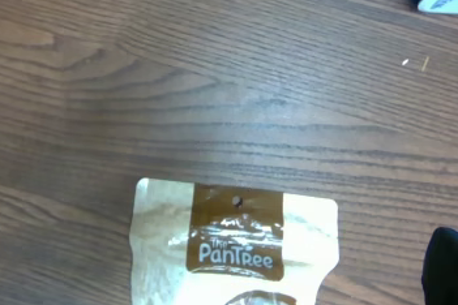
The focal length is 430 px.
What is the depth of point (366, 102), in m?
0.336
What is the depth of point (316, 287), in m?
0.325
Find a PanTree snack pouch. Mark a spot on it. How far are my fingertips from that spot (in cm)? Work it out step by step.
Where the fingertips would meet: at (187, 254), depth ≈ 9.5 cm
PanTree snack pouch: at (236, 246), depth ≈ 31.1 cm
Ahead = object depth − fingertip depth = 31.1 − 9.5 = 21.6 cm
Right of the fingertips ≈ 3.4 cm
Down from the fingertips ≈ 7.1 cm
Straight-line distance = √(ahead² + right² + down²) = √(21.6² + 3.4² + 7.1²) = 23.0 cm
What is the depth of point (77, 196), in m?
0.326
